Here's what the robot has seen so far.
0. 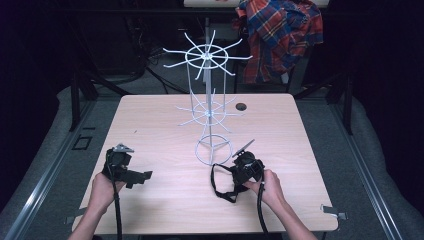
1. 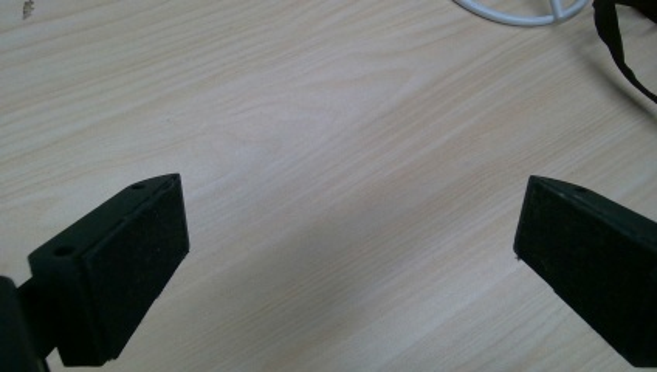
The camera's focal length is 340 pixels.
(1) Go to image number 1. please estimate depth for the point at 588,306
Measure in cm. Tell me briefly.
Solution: Roughly 7.3 centimeters.
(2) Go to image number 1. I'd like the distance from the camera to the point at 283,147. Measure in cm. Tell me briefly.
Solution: Maybe 19.0 centimeters.
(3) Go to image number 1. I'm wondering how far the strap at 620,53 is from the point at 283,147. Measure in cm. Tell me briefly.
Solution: approx 23.2 centimeters
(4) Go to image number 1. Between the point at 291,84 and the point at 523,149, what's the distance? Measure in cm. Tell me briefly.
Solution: I'd say 14.6 centimeters.
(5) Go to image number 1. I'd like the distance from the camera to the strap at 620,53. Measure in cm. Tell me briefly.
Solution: 22.2 centimeters.
